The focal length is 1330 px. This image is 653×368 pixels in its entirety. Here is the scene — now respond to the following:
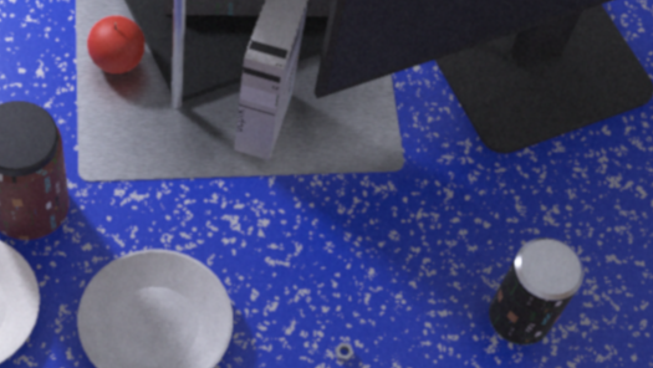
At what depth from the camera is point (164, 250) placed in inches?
53.31

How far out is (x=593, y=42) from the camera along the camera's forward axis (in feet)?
5.122

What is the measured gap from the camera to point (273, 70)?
4.257 ft

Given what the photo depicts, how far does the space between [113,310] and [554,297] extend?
0.435m

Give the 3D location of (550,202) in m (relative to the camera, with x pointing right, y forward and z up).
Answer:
(0.243, 1.462, -0.020)

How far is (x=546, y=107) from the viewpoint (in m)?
1.510

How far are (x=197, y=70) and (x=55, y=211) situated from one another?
24.6 centimetres

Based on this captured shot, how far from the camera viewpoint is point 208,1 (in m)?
1.494

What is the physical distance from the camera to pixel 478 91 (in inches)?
59.44

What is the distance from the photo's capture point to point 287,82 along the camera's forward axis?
1.388 meters

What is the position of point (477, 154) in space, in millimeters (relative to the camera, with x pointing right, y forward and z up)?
(166, 1480, 32)

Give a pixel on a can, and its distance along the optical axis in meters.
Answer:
(535, 291), 1.271 meters

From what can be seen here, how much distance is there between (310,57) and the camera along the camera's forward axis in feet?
4.975
